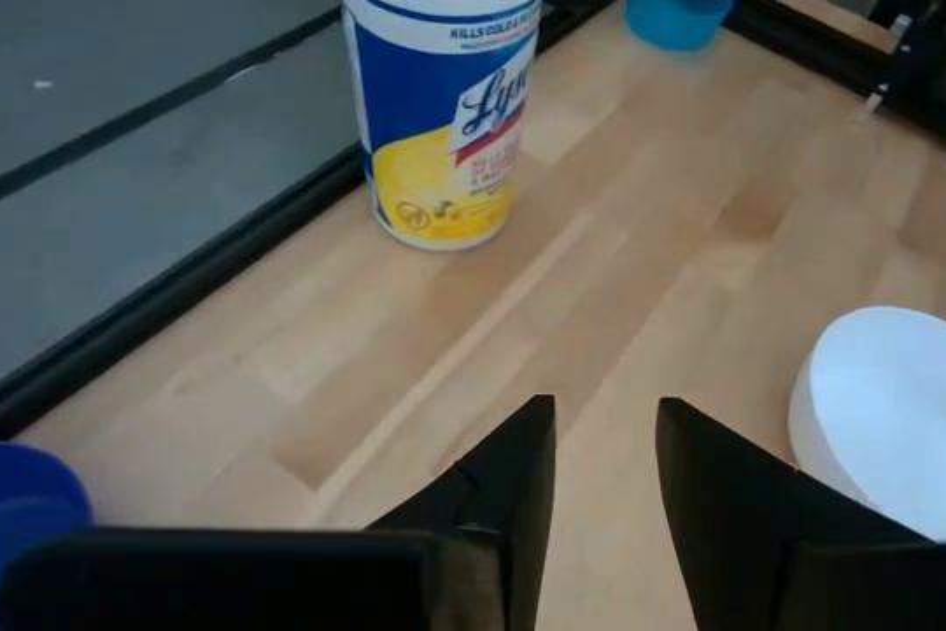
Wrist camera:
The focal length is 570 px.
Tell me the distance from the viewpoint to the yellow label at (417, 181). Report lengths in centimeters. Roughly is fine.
Roughly 36 cm from the viewpoint.

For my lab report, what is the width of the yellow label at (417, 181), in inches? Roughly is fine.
roughly 4 in

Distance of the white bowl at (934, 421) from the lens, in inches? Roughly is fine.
Estimated at 15 in.

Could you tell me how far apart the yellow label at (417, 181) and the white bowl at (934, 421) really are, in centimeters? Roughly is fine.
Best guess: 38 cm.

